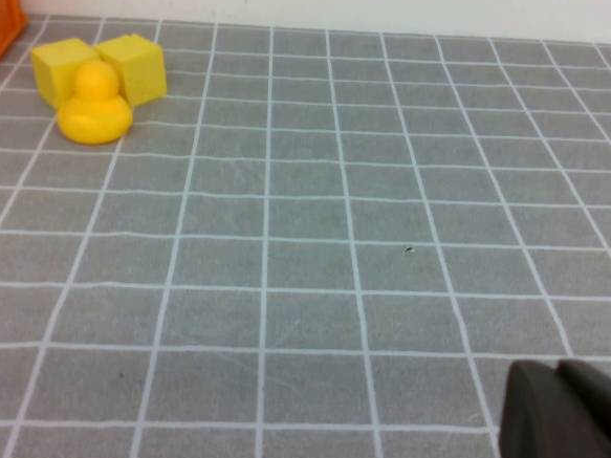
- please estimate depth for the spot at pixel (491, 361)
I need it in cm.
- Approximately 30.8 cm.
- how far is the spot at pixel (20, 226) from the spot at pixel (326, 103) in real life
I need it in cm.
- That's roughly 23.6 cm.
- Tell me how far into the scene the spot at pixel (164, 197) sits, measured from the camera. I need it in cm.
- 37.7 cm, roughly.
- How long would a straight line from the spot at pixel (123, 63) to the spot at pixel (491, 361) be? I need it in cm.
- Straight line: 29.3 cm.
